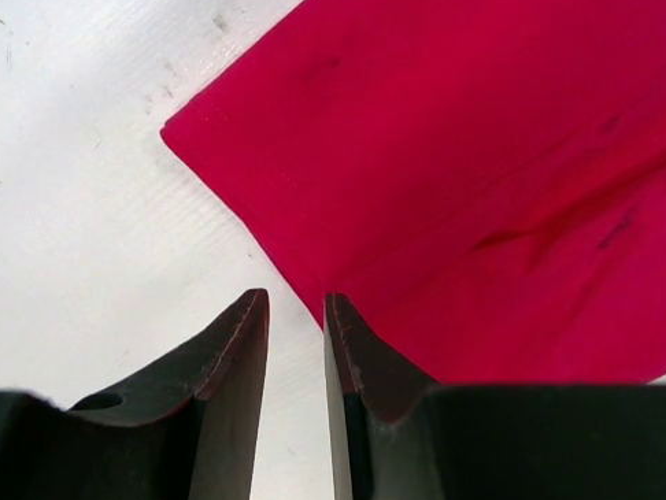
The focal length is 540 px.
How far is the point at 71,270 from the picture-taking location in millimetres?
259

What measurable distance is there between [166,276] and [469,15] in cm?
17.4

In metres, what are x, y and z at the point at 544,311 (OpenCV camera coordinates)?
(0.091, 0.026, 0.232)

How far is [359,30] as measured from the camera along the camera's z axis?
0.21 m

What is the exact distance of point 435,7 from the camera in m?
0.21

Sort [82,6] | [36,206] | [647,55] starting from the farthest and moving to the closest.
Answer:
[36,206], [82,6], [647,55]

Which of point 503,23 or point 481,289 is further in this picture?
point 481,289

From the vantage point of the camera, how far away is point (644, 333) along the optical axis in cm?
22.9

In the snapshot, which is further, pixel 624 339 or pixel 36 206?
pixel 36 206

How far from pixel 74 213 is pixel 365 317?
14.6 centimetres

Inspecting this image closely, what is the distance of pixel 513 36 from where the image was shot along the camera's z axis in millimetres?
207

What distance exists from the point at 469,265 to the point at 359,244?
1.88 inches

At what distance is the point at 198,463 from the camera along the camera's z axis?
0.07 m

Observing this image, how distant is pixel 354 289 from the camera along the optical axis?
0.792 ft

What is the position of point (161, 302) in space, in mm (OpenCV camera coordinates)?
(-83, 25, 257)

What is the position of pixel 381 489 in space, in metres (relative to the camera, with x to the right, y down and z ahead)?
(0.006, 0.027, 0.062)

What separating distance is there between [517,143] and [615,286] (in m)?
0.07

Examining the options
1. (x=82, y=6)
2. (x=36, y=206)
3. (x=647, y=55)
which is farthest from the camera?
(x=36, y=206)

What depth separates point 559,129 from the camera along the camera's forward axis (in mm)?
214

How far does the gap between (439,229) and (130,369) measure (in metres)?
0.17

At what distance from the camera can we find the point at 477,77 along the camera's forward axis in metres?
0.21

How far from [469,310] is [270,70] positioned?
134 mm

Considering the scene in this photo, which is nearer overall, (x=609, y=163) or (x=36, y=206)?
(x=609, y=163)
